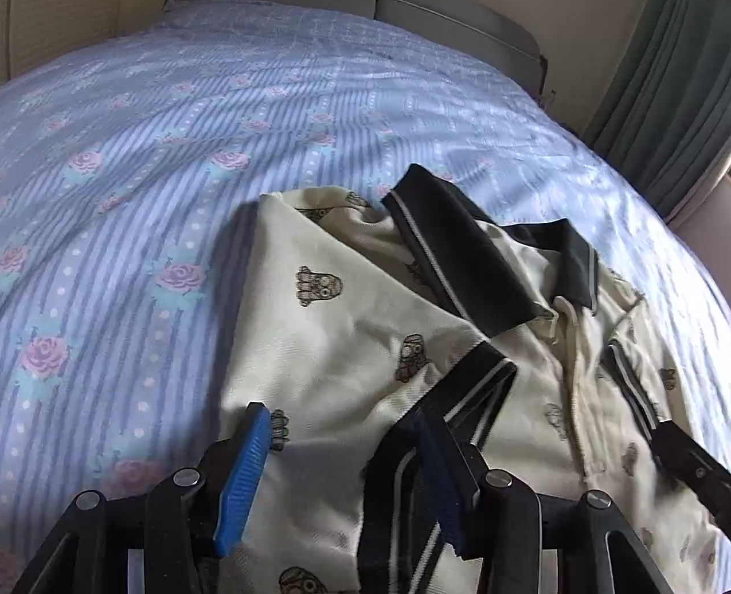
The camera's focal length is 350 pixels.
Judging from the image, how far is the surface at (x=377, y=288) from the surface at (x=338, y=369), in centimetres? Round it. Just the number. 4
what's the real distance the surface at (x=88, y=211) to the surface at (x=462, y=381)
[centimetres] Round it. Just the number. 20
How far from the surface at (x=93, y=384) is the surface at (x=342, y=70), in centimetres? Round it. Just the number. 51
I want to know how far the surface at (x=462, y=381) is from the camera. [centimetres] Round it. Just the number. 13
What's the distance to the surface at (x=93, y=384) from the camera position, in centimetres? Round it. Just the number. 10
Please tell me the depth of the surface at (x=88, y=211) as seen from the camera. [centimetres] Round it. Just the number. 14
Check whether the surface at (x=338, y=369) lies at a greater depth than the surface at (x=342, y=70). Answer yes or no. No.
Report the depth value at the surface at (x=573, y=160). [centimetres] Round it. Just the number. 60
